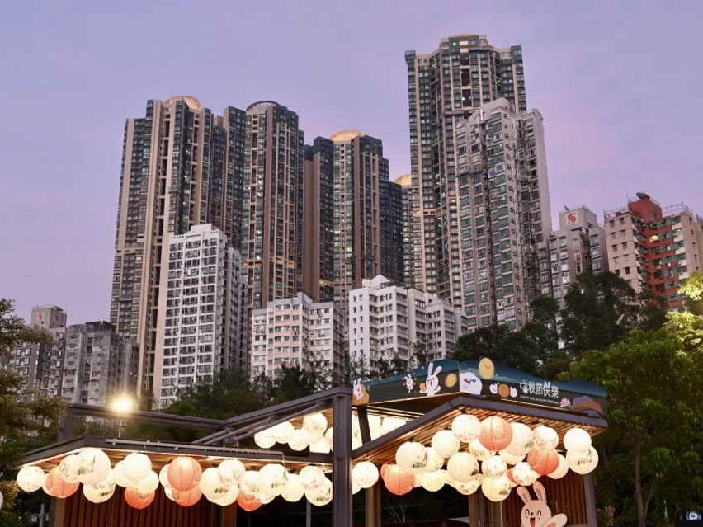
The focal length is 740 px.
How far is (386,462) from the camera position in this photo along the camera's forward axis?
10816 mm

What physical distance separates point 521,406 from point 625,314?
106ft

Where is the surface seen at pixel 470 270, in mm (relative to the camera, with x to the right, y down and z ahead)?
(12060, 671, 75056)

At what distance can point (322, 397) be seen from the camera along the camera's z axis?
391 inches

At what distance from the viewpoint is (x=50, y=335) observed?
12281mm

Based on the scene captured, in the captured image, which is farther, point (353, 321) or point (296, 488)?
point (353, 321)

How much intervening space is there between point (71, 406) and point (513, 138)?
71827 mm

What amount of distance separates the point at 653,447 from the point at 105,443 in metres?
11.1

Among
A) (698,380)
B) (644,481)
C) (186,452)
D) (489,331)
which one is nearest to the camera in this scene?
(186,452)

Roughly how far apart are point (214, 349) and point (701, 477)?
60.0 metres

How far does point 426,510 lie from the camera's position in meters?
25.7

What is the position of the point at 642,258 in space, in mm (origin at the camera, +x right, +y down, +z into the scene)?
(25421, -431, 65121)

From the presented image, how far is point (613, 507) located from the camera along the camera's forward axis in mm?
16992

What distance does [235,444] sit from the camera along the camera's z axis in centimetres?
1043

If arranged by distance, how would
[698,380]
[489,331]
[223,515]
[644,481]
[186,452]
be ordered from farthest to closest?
[489,331] → [644,481] → [698,380] → [223,515] → [186,452]

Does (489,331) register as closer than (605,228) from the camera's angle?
Yes

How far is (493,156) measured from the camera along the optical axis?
77234 mm

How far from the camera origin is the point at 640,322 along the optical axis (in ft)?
126

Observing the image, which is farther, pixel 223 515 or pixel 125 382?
pixel 125 382

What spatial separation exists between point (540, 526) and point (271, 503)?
7386 millimetres

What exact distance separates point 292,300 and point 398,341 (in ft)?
36.7

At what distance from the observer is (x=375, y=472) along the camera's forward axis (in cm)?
1010

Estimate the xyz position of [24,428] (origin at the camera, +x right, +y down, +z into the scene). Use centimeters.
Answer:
(-507, 256, 1137)
